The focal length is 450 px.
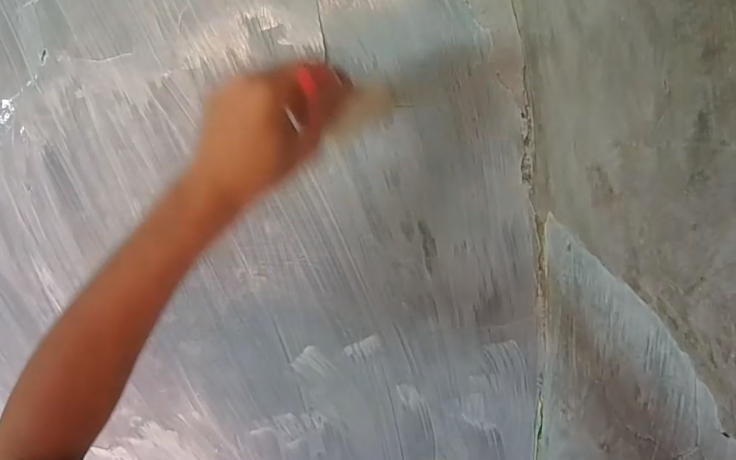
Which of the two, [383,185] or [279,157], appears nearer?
[279,157]

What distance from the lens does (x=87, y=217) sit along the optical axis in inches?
17.52

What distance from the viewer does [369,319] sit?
0.526 m

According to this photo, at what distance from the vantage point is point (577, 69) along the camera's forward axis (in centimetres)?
34.1

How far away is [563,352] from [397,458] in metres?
0.300

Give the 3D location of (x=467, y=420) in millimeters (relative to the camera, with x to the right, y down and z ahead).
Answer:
(148, 276, 608)

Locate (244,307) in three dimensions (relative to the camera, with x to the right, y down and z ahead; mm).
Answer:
(-143, 90, 507)

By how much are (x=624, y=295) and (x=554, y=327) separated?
0.185 meters

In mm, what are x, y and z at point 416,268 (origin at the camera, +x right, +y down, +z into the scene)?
(55, 43, 505)

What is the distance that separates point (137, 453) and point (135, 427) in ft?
0.222

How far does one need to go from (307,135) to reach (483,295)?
1.042 ft

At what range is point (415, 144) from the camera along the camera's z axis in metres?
0.453

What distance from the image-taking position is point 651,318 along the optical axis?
0.312m

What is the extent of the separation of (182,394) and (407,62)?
0.500 metres

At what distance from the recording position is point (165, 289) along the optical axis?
27.7cm

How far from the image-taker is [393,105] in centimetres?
43.7

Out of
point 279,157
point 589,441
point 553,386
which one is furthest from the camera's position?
point 553,386

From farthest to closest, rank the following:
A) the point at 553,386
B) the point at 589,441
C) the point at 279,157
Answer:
the point at 553,386, the point at 589,441, the point at 279,157

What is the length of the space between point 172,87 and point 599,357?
51.5 centimetres

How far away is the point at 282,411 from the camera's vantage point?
57.2 centimetres

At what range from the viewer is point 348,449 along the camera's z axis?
61.3 cm

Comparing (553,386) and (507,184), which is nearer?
(507,184)

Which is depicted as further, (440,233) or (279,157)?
(440,233)
